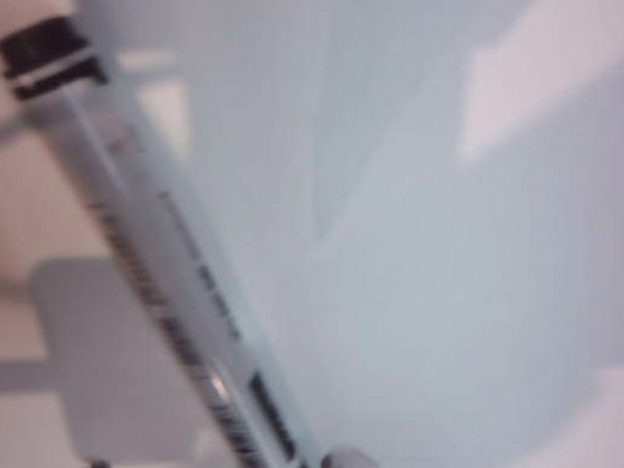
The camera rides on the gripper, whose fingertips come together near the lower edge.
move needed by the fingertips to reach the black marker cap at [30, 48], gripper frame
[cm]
Left by 3.4 centimeters; up by 6.1 centimeters; forward by 3.8 centimeters
